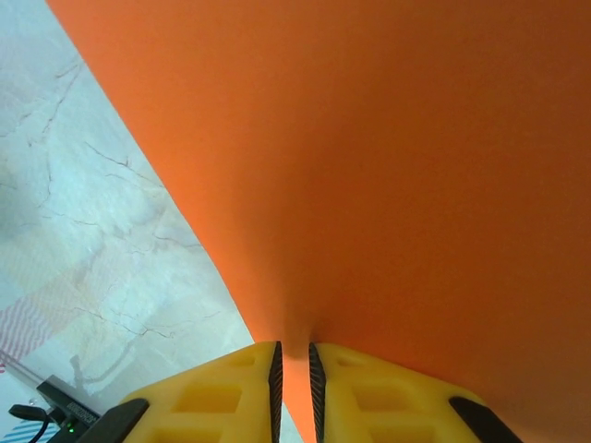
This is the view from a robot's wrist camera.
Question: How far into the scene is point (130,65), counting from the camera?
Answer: 2.9 inches

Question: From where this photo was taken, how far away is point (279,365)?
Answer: 3.4 inches

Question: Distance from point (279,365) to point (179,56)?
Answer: 2.7 inches

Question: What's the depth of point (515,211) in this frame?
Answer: 1.9 inches

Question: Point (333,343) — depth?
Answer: 3.4 inches

